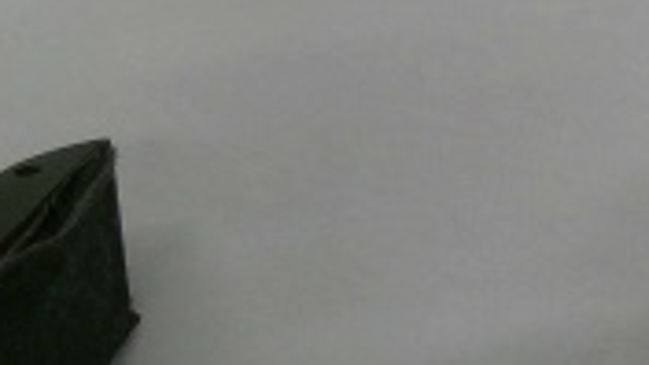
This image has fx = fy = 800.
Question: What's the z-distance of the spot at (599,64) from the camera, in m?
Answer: approximately 0.116 metres

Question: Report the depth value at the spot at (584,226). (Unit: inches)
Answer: approximately 3.9 inches

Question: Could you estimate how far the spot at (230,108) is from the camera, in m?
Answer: approximately 0.112 metres

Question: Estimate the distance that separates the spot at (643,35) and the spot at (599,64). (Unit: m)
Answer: approximately 0.009 metres

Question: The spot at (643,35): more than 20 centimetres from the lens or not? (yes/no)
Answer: no

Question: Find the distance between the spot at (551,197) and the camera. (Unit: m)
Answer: approximately 0.103 metres

